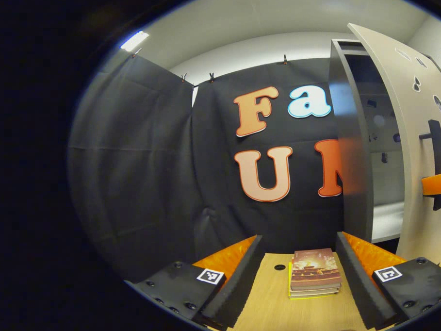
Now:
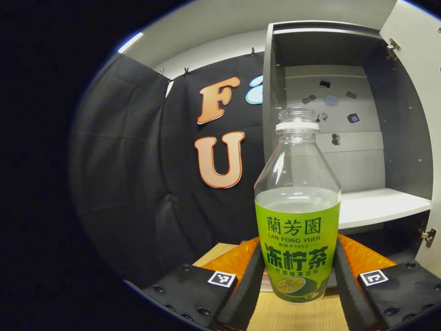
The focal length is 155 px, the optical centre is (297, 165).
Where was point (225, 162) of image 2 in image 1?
[271, 176]
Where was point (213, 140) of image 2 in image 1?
[257, 154]
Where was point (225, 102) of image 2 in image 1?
[265, 114]
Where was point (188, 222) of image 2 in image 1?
[226, 234]
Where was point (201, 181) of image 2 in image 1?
[243, 194]
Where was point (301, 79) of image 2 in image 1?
hidden
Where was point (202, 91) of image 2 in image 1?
[236, 100]
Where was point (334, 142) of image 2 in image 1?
[383, 161]
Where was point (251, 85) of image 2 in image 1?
[292, 97]
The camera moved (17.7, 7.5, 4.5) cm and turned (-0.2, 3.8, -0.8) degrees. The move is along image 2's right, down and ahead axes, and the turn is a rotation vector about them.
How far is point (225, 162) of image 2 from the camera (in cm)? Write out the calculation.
Match in image 1: (271, 176)
Lens distortion: too large to triangulate
Depth by eye ~ 69.9 cm
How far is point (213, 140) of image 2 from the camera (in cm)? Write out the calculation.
Match in image 1: (257, 154)
Lens distortion: too large to triangulate
Depth by eye ~ 69.3 cm
